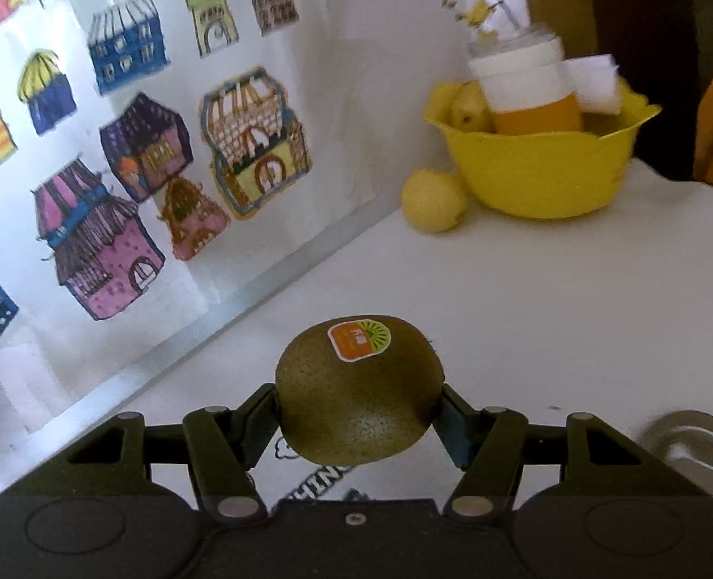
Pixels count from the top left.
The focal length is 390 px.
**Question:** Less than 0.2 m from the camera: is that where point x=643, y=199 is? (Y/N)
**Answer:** N

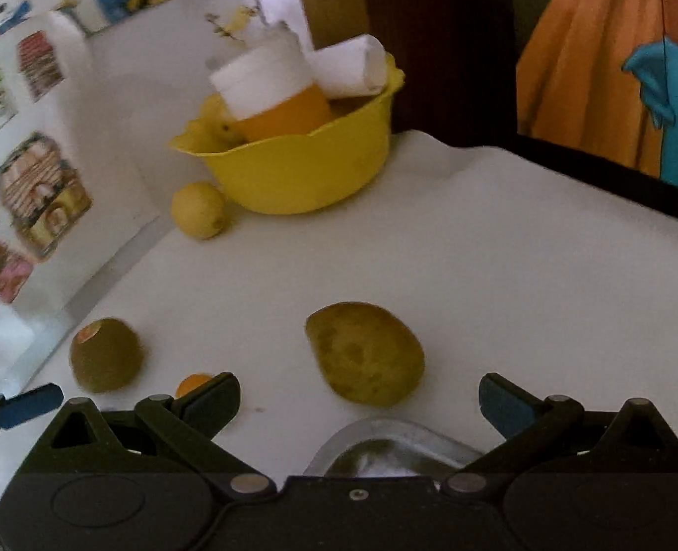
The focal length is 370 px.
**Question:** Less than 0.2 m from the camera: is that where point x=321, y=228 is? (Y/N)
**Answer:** N

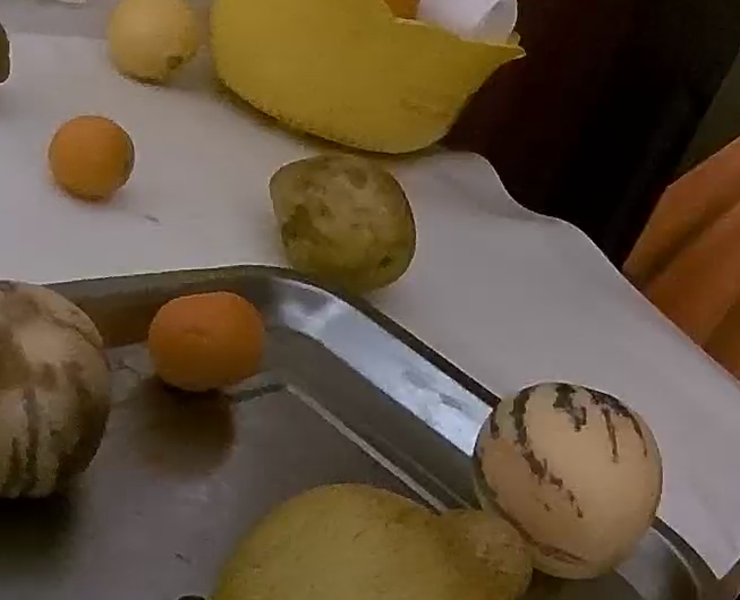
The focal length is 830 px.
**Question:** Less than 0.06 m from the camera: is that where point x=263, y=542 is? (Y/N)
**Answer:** N

